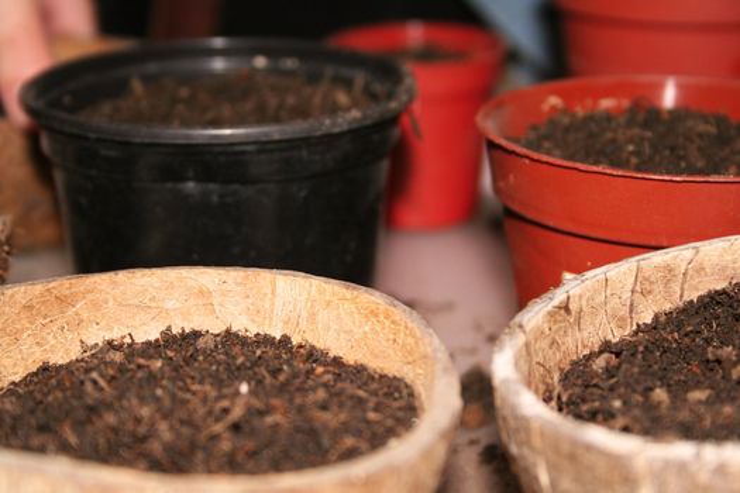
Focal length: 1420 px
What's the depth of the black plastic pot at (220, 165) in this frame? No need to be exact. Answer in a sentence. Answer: Its depth is about 46 cm.
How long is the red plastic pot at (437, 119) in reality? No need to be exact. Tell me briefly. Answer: Around 9 cm long.
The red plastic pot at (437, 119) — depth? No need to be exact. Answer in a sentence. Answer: I'd estimate 62 cm.
